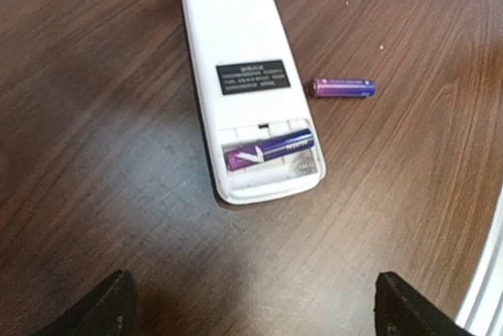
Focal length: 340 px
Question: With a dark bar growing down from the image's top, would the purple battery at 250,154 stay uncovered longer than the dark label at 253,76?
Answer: yes

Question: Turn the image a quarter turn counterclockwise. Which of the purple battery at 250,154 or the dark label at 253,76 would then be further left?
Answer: the dark label

